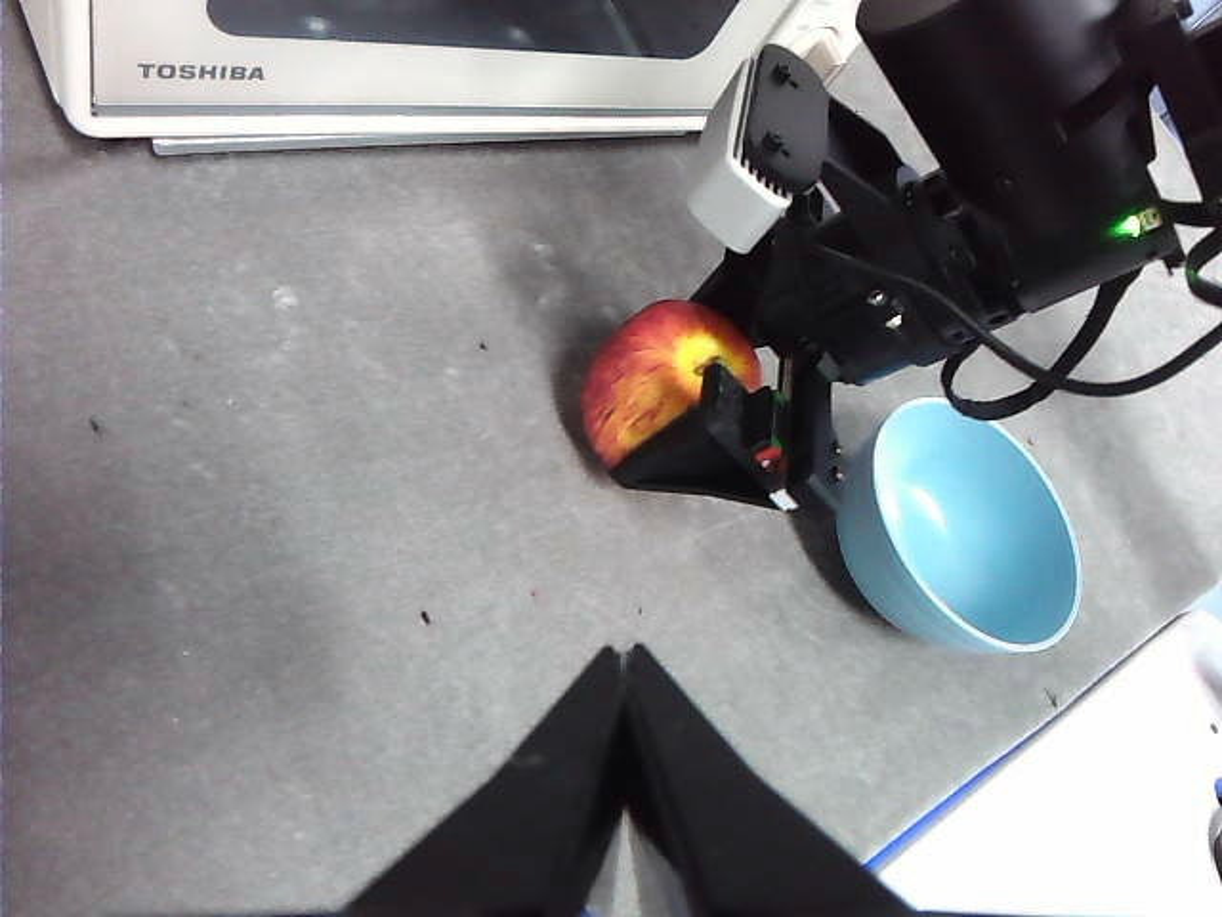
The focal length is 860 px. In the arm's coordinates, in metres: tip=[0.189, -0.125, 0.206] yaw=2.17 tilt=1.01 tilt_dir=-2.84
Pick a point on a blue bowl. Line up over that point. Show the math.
Blue bowl: pixel (951, 526)
Where the gripper would land: (371, 872)
Gap right in the image ≈ 0.262 m
Gap up in the image ≈ 0.173 m
Image right, in the arm's axes = (cos(yaw), sin(yaw)) = (cos(2.17), sin(2.17)) = (-0.564, 0.826)
Image up, in the arm's axes = (-sin(yaw), cos(yaw)) = (-0.826, -0.564)
Move = gap right × image right + gap up × image up = 0.262 × (-0.564, 0.826) + 0.173 × (-0.826, -0.564) = (-0.291, 0.119) m
New position = tip + move = (0.189, -0.125) + (-0.291, 0.119) = (-0.102, -0.006) m
Length of the move = √((-0.291)² + 0.119²) = 0.314 m
Lined up to begin with (within 0.02 m)? 0.314 ≥ 0.02, so no
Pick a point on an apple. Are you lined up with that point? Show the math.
Apple: pixel (646, 373)
Where the gripper would land: (371, 872)
Gap right in the image ≈ 0.065 m
Gap up in the image ≈ 0.168 m
Image right, in the arm's axes = (cos(yaw), sin(yaw)) = (cos(2.17), sin(2.17)) = (-0.564, 0.826)
Image up, in the arm's axes = (-sin(yaw), cos(yaw)) = (-0.826, -0.564)
Move = gap right × image right + gap up × image up = 0.065 × (-0.564, 0.826) + 0.168 × (-0.826, -0.564) = (-0.175, -0.041) m
New position = tip + move = (0.189, -0.125) + (-0.175, -0.041) = (0.014, -0.166) m
Length of the move = √((-0.175)² + (-0.041)²) = 0.180 m
Lined up (within 0.02 m)? 0.180 ≥ 0.02, so no
